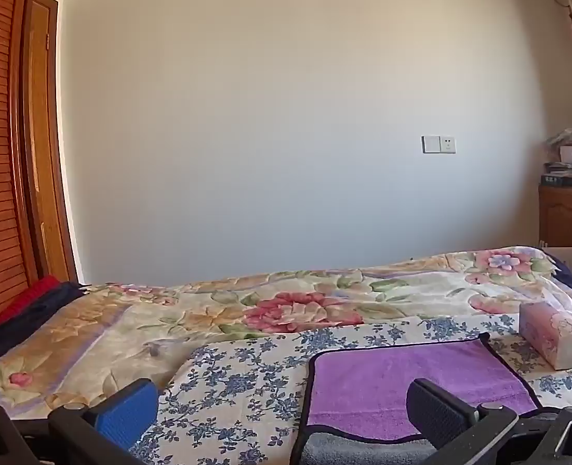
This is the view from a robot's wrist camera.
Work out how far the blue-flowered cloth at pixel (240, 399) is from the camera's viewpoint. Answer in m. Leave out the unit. 0.416
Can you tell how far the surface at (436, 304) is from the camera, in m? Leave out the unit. 0.719
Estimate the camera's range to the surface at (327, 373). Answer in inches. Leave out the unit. 18.0
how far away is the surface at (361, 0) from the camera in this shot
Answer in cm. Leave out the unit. 150.9
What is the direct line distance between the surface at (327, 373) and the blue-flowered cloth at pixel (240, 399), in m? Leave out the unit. 0.114
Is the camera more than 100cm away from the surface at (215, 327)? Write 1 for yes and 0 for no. 0
